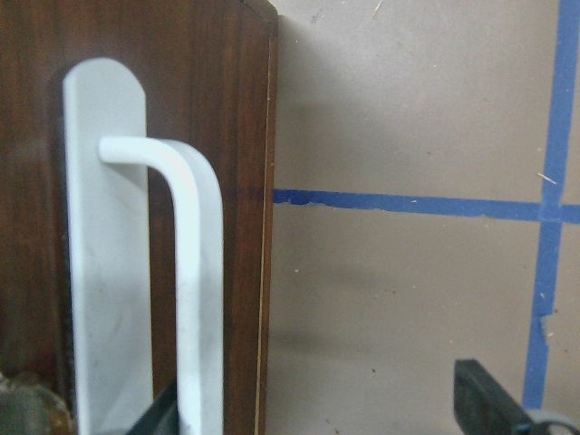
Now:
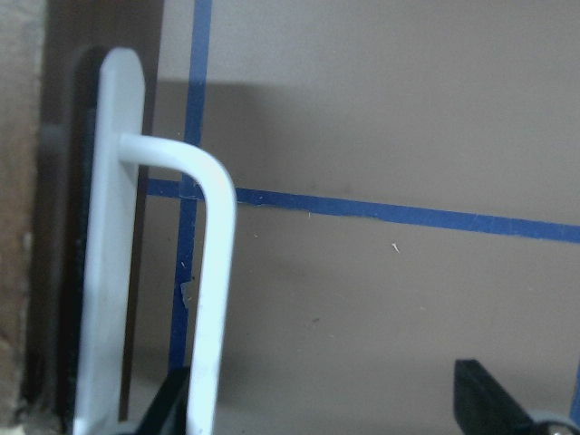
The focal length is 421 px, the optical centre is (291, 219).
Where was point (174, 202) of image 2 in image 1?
[532, 226]
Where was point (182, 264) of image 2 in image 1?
[542, 295]
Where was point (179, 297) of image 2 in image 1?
[538, 332]
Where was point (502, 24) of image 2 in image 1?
out of view
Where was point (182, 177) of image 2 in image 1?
[542, 197]
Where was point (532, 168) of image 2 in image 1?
out of view
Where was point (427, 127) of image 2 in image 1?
out of view
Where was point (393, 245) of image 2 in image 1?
out of view
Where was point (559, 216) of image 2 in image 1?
out of view
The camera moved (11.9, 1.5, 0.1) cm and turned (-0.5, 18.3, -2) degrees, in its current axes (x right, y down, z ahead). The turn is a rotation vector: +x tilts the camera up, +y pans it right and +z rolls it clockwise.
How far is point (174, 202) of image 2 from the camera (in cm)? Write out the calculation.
Same point in image 1: (532, 226)
Lens distortion: small
With the camera's turn undone = (532, 226) rotated by (0.5, -18.3, 2) degrees = (376, 227)
Parallax in x = 376 - 174 = 202 px
Pixels from centre = 376 - 291 = 85 px
Depth = (focal length * move right - pixels from centre * move ahead) / parallax = (421 * 11.9 - 85 * 0.1) / 202 = (5009.9 - 8.5) / 202 = 5001.4 / 202 = 24.8 cm
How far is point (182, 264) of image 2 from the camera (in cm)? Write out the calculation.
Same point in image 1: (542, 295)
Lens distortion: small
With the camera's turn undone = (542, 295) rotated by (0.5, -18.3, 2) degrees = (382, 288)
Parallax in x = 382 - 182 = 200 px
Pixels from centre = 382 - 291 = 91 px
Depth = (focal length * move right - pixels from centre * move ahead) / parallax = (421 * 11.9 - 91 * 0.1) / 200 = (5009.9 - 9.1) / 200 = 5000.8 / 200 = 25.0 cm
